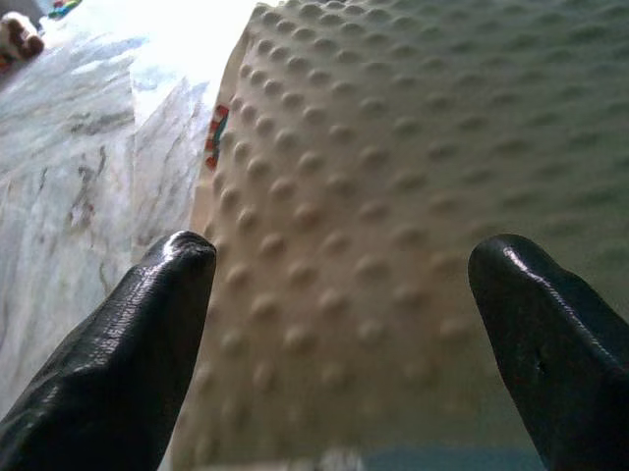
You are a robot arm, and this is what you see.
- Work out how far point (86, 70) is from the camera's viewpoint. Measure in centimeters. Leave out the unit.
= 117.1
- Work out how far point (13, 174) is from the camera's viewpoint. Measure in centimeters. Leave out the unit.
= 96.2
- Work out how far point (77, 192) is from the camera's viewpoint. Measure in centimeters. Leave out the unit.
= 88.0
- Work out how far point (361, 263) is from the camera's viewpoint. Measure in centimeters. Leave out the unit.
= 14.5
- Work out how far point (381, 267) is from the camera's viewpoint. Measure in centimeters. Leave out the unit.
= 14.3
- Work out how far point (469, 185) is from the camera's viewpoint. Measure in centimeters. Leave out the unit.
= 15.0
